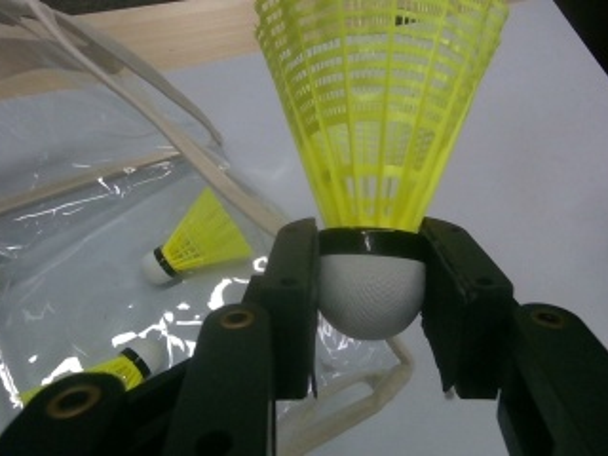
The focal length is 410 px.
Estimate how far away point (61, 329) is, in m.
0.30
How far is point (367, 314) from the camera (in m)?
0.09
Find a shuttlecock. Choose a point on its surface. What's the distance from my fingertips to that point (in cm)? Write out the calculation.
Where the fingertips would meet: at (364, 255), depth ≈ 11.4 cm
Shuttlecock: at (206, 242), depth ≈ 30.6 cm
Forward = object depth - fingertip depth = 30.6 - 11.4 = 19.2 cm
Right of the fingertips ≈ -10.1 cm
Down from the fingertips ≈ 0.3 cm
Straight-line distance = sqrt(forward^2 + right^2 + down^2) = sqrt(19.2^2 + (-10.1)^2 + 0.3^2) = 21.7 cm
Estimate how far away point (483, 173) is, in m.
0.46
